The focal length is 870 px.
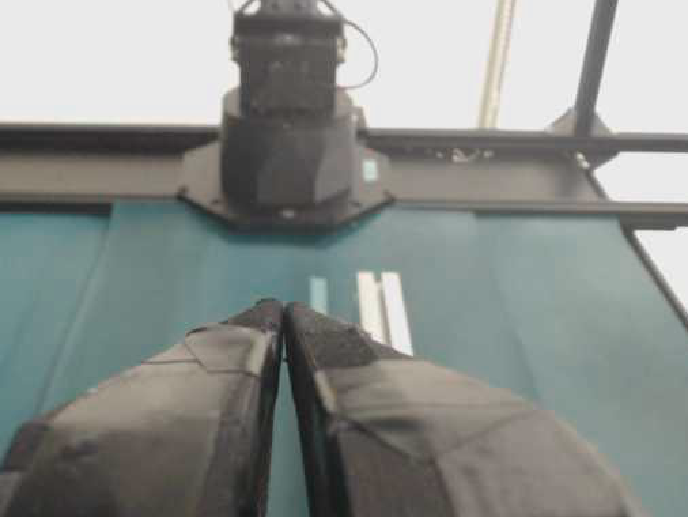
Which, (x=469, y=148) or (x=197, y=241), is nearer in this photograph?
(x=197, y=241)

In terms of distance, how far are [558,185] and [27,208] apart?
48.2cm

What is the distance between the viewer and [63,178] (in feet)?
2.552

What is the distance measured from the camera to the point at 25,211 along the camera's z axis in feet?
2.421

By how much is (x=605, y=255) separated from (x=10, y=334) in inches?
18.25

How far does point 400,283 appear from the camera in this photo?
634 mm

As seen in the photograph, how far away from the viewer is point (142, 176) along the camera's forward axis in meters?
0.788

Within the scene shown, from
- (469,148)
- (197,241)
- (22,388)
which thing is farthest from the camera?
(469,148)

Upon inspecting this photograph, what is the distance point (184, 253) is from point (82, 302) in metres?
0.089

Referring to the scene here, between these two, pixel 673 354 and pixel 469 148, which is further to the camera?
pixel 469 148

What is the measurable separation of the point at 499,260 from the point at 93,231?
0.333m

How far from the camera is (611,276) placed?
68.2cm

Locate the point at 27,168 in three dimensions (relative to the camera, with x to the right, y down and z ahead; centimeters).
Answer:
(-29.6, -8.5, 79.8)

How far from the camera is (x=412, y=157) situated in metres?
0.863

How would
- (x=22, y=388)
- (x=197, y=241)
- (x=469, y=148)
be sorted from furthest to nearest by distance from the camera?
1. (x=469, y=148)
2. (x=197, y=241)
3. (x=22, y=388)

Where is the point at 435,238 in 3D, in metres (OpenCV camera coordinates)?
(0.074, -0.016, 0.700)

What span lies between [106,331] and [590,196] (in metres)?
0.459

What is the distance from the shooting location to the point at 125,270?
635mm

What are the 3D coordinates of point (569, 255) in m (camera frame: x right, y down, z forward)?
(0.182, -0.003, 0.711)

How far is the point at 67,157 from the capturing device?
0.819 m

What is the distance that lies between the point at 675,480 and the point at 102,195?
49.9 centimetres

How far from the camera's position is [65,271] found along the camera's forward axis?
65.4 cm

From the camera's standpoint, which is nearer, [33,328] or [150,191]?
[33,328]
